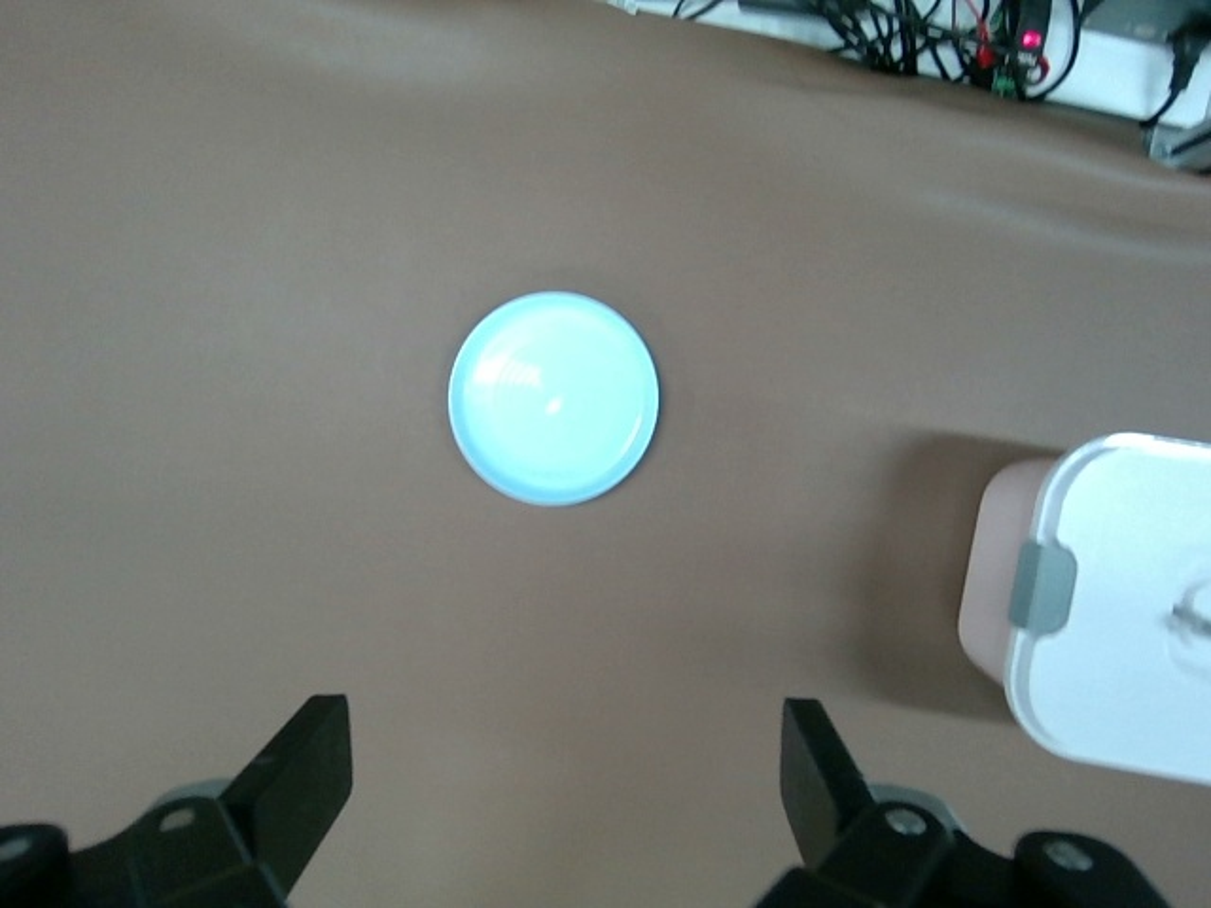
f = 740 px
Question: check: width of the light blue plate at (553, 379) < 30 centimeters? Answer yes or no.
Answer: Yes.

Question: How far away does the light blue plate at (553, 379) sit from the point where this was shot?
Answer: Somewhere near 0.658 meters.

